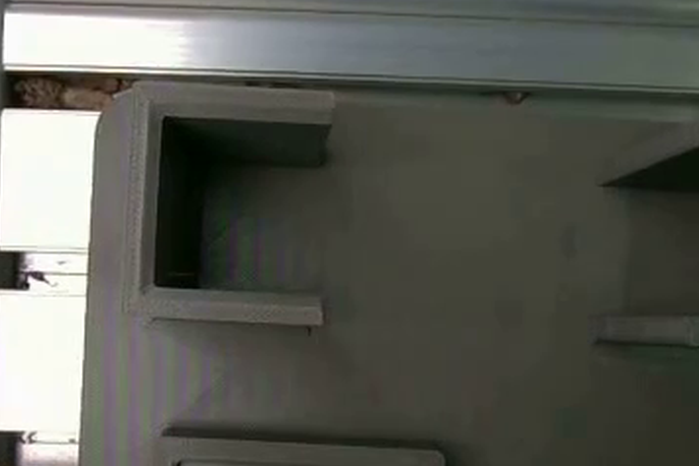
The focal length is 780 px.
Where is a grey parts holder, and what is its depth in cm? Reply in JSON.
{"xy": [183, 136], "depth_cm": 14.1}
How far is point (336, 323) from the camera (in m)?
0.17
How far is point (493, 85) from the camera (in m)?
0.17
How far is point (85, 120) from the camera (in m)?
0.17
